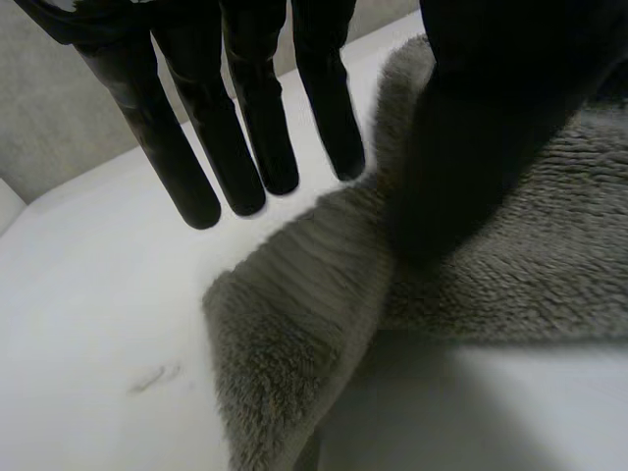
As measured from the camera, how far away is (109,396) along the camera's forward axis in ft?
0.645

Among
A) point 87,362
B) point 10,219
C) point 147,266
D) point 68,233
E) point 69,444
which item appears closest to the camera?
point 69,444

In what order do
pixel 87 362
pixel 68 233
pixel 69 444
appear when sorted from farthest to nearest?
pixel 68 233
pixel 87 362
pixel 69 444

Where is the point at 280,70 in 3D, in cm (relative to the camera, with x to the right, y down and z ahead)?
(-6.1, -29.5, 67.0)

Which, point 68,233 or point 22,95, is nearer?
point 68,233

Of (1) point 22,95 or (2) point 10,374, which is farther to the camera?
(1) point 22,95

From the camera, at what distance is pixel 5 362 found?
25.5 centimetres

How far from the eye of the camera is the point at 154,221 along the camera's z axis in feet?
1.173

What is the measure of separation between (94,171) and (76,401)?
52.9 centimetres

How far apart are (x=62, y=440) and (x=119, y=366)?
0.133 feet

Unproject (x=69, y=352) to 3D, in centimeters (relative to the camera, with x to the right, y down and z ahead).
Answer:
(-15.4, 7.1, 23.9)

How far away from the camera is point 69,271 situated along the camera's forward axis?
1.113ft

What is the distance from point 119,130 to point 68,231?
0.278 meters

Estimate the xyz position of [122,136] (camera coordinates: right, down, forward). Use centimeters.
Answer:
(-32.5, -17.2, 64.4)

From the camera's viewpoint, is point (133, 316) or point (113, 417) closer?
point (113, 417)

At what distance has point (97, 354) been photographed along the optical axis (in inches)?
8.94

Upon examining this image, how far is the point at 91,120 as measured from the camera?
62.0 centimetres

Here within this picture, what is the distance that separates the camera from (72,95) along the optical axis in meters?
0.597

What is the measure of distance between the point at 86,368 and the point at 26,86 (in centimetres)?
55.6

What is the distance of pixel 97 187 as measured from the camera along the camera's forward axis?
532 mm

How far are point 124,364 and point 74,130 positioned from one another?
21.80 inches

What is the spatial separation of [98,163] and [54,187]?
0.085 metres

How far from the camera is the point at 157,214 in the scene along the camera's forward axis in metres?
0.369
